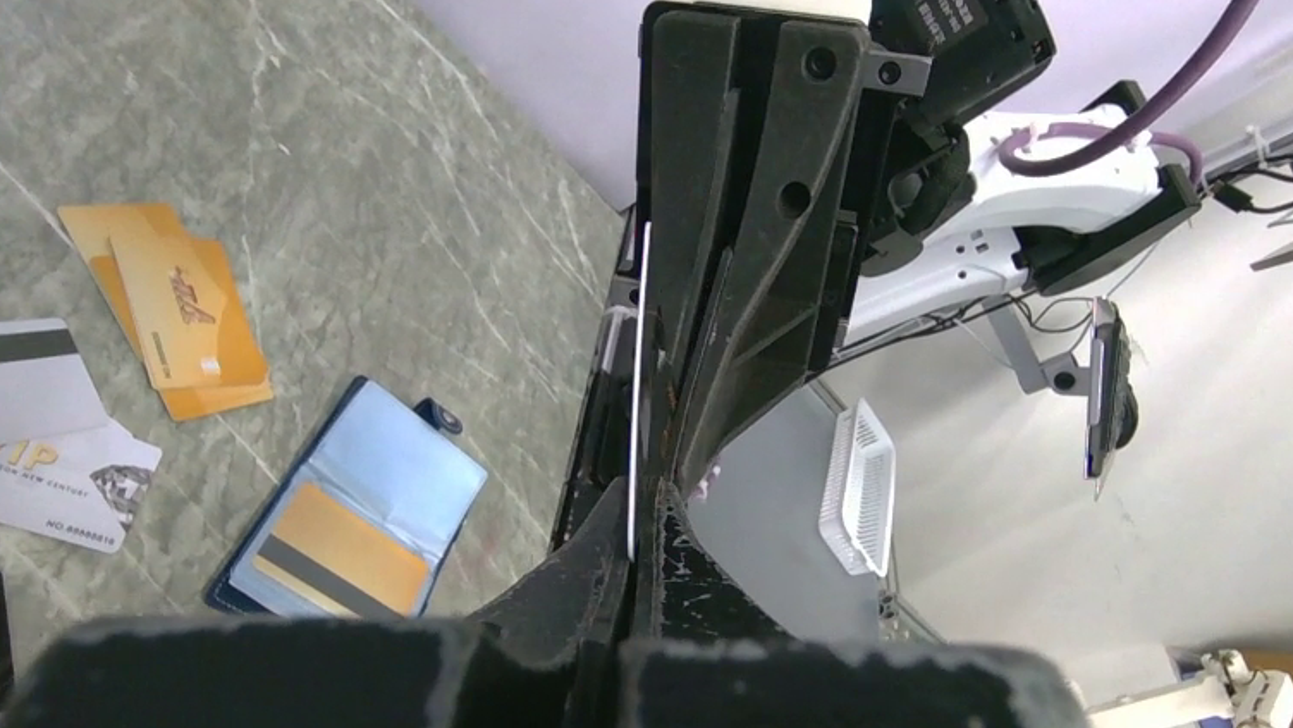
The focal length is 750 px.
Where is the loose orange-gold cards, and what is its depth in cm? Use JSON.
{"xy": [165, 308], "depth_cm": 37.4}
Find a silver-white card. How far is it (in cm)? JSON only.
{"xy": [11, 372], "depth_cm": 31.4}
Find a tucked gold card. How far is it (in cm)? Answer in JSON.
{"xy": [325, 556], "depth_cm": 38.3}
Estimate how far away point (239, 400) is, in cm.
38.9
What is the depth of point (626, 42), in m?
0.705
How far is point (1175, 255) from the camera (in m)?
1.033
